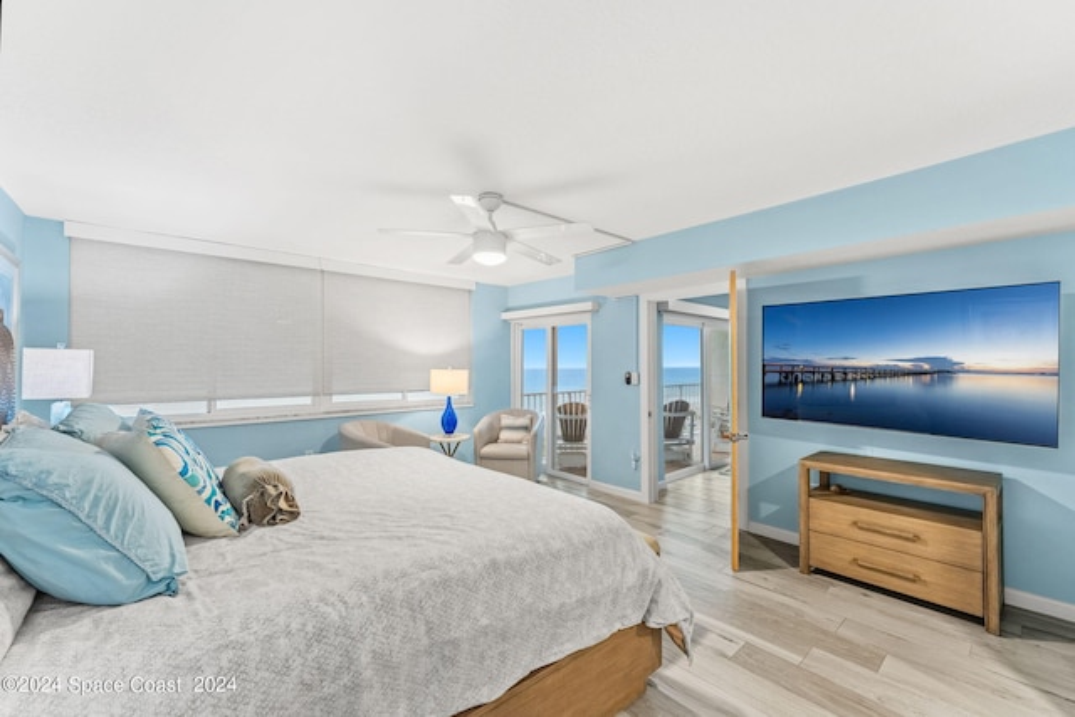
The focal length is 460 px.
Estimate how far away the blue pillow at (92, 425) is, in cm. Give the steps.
Edges: (53, 428), (123, 421)
Actual size: about 29.8 cm
Apparent size = sqrt((123 - 53)^2 + (428 - 421)^2) = 70 px
Distance = focal length * actual size / apparent size = 460 * 29.8 / 70 = 195.8 cm
